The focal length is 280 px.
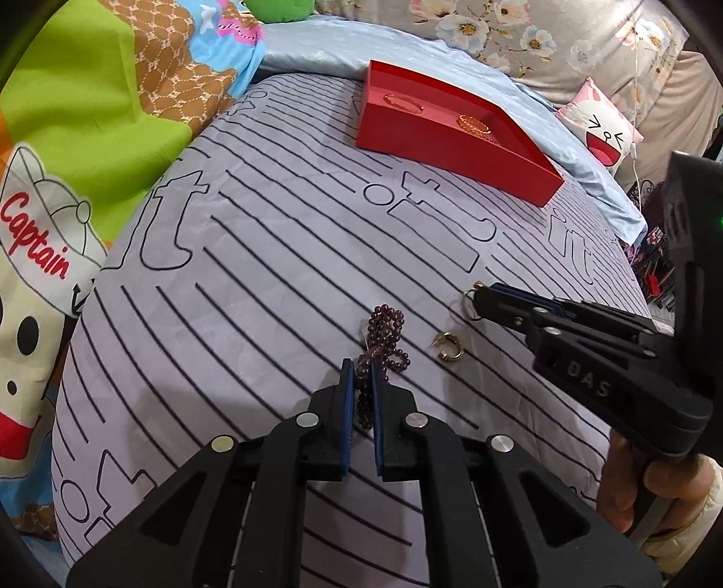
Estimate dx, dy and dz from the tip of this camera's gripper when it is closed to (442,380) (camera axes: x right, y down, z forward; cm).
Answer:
(4.5, 1.3, 1.4)

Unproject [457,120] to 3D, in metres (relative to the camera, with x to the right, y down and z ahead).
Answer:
(0.153, -0.275, 0.361)

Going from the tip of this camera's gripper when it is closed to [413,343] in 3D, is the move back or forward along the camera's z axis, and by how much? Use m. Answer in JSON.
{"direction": "forward", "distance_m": 0.022}

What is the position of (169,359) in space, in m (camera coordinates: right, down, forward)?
(-0.097, 0.033, 0.113)

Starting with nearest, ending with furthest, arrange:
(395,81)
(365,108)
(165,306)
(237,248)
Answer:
(165,306)
(237,248)
(365,108)
(395,81)

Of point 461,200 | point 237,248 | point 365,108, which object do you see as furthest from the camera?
point 461,200

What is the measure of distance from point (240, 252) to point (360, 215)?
3.43 inches

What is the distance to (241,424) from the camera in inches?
4.30

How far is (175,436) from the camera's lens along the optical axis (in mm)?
96

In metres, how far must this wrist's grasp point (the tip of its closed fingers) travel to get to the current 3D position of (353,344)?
0.02

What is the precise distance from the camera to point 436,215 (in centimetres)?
21.4

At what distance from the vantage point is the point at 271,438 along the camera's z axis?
6.8 centimetres

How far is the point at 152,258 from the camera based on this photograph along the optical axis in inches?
5.32

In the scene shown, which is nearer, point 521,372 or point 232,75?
point 521,372

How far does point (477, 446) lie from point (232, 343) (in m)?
0.12

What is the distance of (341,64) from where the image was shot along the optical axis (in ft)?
1.08

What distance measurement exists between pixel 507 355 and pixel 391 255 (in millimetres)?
103

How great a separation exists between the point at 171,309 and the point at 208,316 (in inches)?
0.92

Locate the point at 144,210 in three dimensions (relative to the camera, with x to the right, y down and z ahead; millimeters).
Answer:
(-157, -60, 149)

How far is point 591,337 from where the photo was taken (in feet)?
0.28

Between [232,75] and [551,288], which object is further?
[232,75]

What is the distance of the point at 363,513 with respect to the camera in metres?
0.10

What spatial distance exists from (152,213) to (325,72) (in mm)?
373

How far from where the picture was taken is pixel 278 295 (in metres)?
0.15

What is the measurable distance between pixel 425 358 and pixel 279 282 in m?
0.09

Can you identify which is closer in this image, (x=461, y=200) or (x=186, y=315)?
(x=186, y=315)

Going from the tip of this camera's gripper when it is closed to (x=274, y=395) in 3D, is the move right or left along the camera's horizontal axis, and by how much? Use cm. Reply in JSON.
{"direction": "left", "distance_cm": 4.1}
